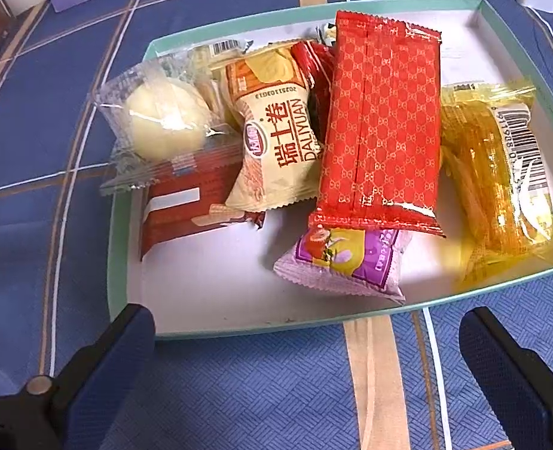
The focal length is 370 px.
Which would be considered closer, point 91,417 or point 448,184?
point 91,417

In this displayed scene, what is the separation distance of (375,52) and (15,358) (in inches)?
12.25

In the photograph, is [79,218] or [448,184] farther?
[79,218]

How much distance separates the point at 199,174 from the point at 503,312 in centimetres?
19.1

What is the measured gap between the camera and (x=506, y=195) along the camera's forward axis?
151mm

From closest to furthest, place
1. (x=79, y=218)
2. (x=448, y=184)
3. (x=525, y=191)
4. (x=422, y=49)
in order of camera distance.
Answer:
(x=525, y=191) → (x=422, y=49) → (x=448, y=184) → (x=79, y=218)

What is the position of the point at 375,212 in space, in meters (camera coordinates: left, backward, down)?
(-0.042, -0.155, -0.005)

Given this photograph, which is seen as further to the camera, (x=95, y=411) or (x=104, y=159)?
(x=104, y=159)

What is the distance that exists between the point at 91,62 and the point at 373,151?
1.055 feet

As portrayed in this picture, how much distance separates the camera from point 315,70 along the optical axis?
18.8cm

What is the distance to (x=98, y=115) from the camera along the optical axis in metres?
0.286

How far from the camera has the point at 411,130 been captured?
0.159 m

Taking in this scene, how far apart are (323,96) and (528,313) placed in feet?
0.559

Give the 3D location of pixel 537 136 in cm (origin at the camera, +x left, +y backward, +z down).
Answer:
(-18.7, -21.0, -6.1)

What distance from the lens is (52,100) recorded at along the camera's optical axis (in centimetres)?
31.2

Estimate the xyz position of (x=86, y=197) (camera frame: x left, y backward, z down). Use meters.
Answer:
(0.145, -0.253, -0.019)

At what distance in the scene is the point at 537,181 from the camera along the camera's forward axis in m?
0.145

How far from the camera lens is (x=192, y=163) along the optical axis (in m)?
0.205

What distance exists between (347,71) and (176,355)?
179 mm

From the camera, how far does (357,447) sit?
0.533 feet

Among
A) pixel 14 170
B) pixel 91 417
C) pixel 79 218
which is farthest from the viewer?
pixel 14 170

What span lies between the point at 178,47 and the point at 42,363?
0.266m

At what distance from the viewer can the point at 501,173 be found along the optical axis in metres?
0.150
